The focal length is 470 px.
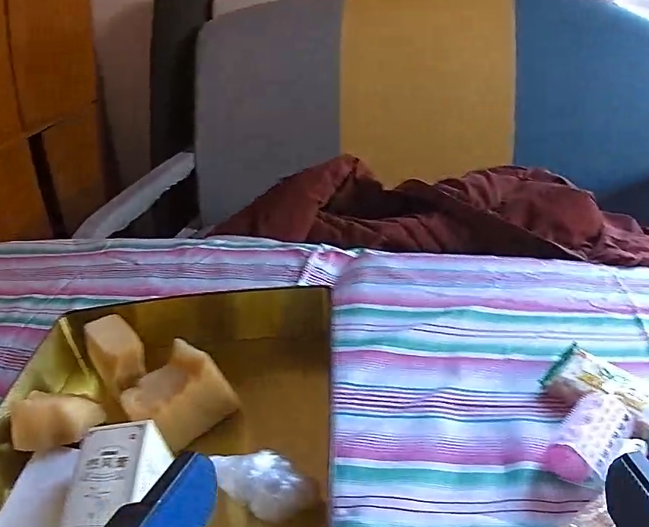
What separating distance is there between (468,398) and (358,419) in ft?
0.282

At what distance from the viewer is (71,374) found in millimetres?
407

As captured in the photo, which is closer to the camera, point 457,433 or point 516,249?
point 457,433

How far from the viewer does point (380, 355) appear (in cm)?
38.6

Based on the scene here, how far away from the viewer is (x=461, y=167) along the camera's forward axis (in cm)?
97.3

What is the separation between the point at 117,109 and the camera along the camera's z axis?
1.446 meters

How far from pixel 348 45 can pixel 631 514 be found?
105.0 cm

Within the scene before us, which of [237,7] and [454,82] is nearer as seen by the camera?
[454,82]

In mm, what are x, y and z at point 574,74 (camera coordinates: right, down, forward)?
(515, -429, 852)

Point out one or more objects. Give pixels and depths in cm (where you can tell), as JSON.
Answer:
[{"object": "pink bottle", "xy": [587, 435], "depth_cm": 24.8}, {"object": "crumpled clear plastic wad", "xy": [268, 484]}, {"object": "flat white block", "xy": [27, 507]}, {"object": "gold tray", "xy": [275, 308], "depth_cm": 39.6}]

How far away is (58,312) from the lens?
0.526m

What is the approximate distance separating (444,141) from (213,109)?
1.846ft

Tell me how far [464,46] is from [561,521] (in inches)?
36.97

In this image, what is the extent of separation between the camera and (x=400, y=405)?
0.335m

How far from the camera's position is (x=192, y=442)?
32.2 cm

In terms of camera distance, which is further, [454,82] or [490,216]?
[454,82]

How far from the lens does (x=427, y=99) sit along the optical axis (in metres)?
0.951

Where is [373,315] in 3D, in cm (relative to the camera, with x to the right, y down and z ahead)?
(4.6, 4.9, 43.6)
